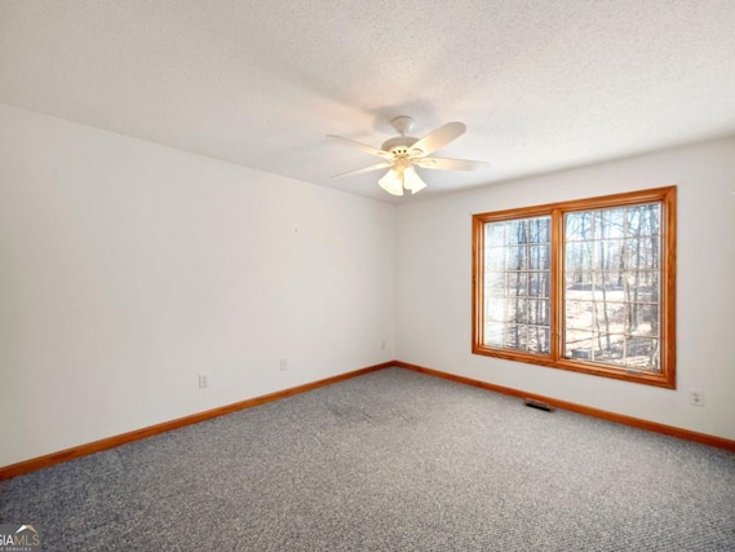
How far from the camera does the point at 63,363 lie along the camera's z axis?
245 centimetres

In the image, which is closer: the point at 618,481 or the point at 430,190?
the point at 618,481

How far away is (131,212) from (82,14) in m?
1.57

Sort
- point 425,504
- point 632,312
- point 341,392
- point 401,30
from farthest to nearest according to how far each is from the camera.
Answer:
1. point 341,392
2. point 632,312
3. point 425,504
4. point 401,30

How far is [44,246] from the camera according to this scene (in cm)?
238

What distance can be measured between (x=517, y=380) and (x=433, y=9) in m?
3.56

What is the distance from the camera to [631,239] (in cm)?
316

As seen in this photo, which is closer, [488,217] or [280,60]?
[280,60]

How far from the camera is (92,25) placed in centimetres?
153

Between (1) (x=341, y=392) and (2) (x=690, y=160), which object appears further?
(1) (x=341, y=392)

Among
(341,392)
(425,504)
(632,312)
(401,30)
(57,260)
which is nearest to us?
(401,30)

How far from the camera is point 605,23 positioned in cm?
146

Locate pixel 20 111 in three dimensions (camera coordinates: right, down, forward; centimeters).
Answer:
(-229, -108, 230)

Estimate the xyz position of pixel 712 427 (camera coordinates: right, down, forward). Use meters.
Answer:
(2.71, 1.18, 2.66)

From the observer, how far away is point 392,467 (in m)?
2.37

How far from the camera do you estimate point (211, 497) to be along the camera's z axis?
206cm

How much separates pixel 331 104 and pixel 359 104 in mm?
178

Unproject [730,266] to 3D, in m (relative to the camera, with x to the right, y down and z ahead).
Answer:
(2.79, -0.07, 2.60)

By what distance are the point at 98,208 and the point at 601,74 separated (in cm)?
341

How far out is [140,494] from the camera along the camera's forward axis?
208 centimetres

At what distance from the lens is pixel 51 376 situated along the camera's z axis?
2.40 metres

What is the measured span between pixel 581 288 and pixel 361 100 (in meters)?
2.86

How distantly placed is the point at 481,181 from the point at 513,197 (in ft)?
1.32
